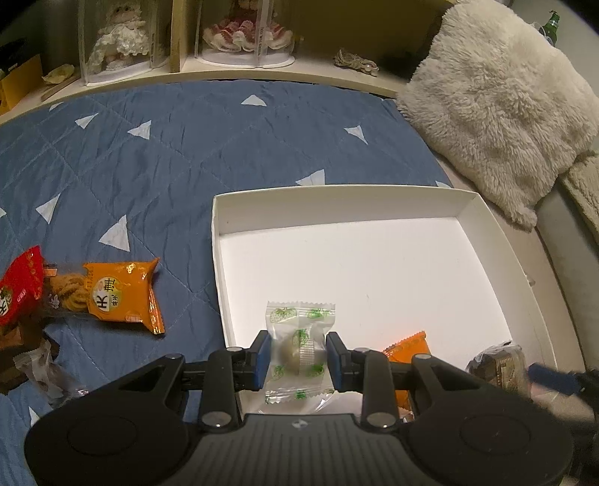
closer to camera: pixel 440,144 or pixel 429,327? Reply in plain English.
I'd say pixel 429,327.
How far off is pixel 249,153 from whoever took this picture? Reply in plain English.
Its depth is about 300 mm.
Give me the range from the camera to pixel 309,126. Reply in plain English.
That's 347 mm.
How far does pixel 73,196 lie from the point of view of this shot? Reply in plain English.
221 mm or so.
